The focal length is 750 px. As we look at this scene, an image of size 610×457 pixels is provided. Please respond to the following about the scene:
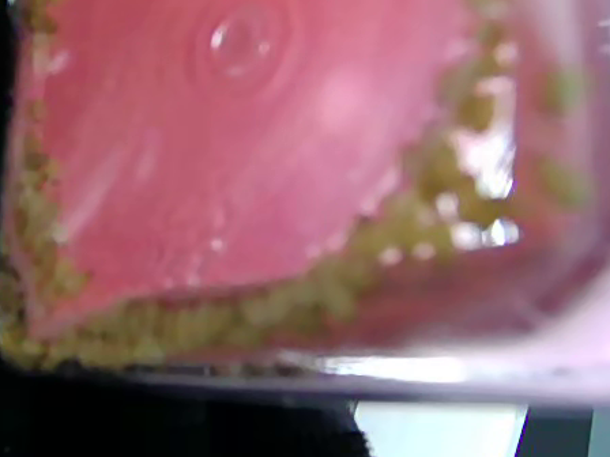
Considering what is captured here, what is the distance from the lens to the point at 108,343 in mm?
74

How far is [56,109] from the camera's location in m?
0.077

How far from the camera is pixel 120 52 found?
7.4cm

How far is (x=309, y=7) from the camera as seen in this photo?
0.066 meters
